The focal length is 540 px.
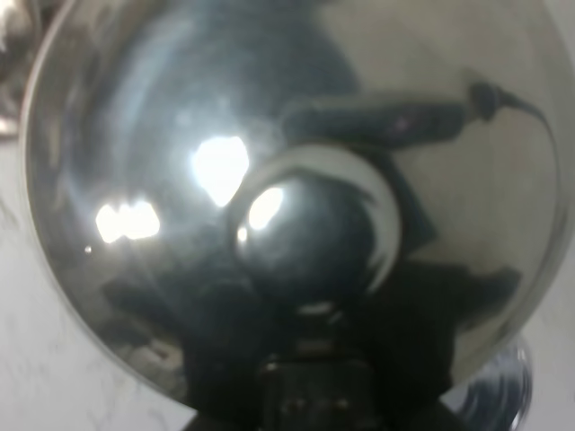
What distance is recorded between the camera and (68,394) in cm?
24.4

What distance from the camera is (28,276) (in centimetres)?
23.1

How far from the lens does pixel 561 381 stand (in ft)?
0.943

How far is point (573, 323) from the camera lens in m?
0.281

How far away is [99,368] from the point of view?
0.799 ft

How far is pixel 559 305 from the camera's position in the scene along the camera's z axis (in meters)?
0.277

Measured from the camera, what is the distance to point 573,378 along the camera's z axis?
0.945 feet

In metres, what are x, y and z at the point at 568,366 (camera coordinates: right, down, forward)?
(0.148, 0.077, 0.286)

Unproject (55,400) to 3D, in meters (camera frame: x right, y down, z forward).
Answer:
(-0.103, 0.081, 0.244)

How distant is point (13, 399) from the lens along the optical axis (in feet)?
0.789

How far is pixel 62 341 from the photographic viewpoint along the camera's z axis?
23.9 centimetres
